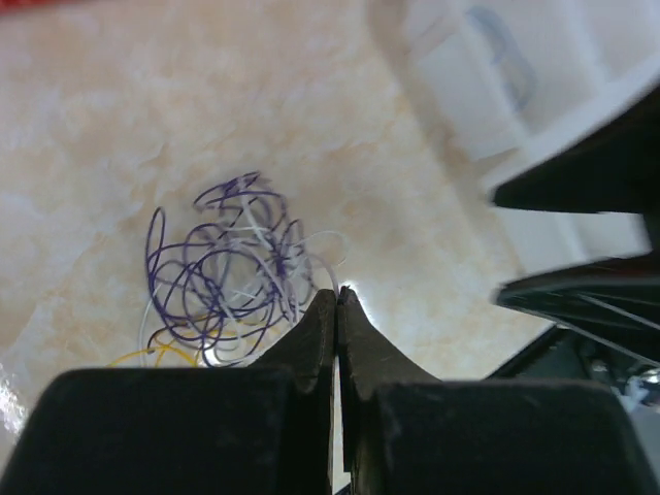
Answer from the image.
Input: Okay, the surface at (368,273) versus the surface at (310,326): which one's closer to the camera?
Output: I'd say the surface at (310,326).
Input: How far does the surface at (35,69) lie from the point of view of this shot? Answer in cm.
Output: Roughly 27.0 cm.
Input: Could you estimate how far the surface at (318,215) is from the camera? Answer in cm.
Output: Around 34.1 cm.
